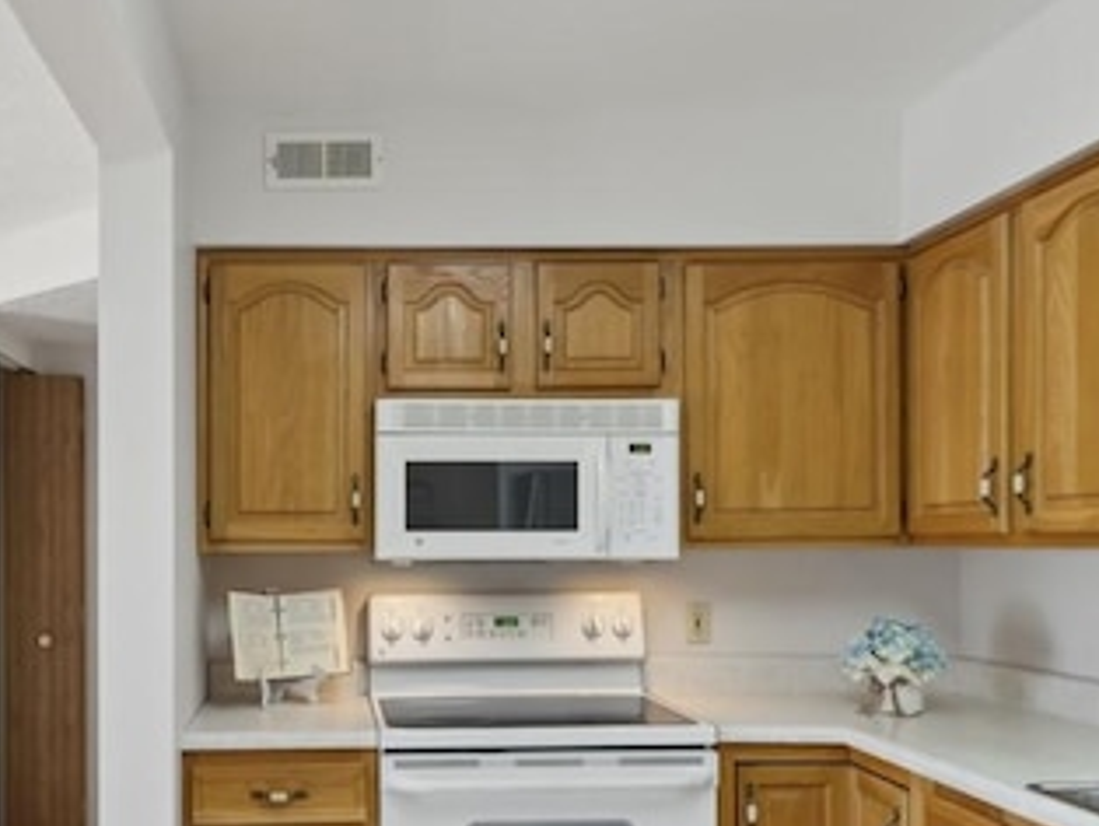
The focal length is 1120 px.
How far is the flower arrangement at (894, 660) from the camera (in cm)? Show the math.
Edges: (894, 615), (895, 717)
Actual size ≈ 24.7 cm
Apparent size = √((895 − 894)² + (717 − 615)²) = 102 px
Depth = focal length × actual size / apparent size = 1120 × 24.7 / 102 = 271.2 cm
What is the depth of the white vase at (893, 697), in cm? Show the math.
Edges: (859, 699), (926, 699)
Actual size ≈ 16.3 cm
Apparent size = 926 − 859 = 67 px
Depth = focal length × actual size / apparent size = 1120 × 16.3 / 67 = 272.5 cm
